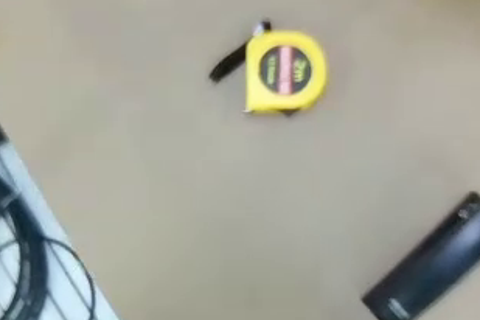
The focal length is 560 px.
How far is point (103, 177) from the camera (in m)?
0.430
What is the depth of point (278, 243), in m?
0.413
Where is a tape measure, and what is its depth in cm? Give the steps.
Pixel: (288, 64)
Opposite edges: (247, 72), (326, 72)
Size in pixels = 326 - 247 = 79 px
Real size: about 5.8 cm
Distance from the camera = focal length * real size / size in pixels = 560 * 5.8 / 79 = 41.1 cm
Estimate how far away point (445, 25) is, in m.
0.409
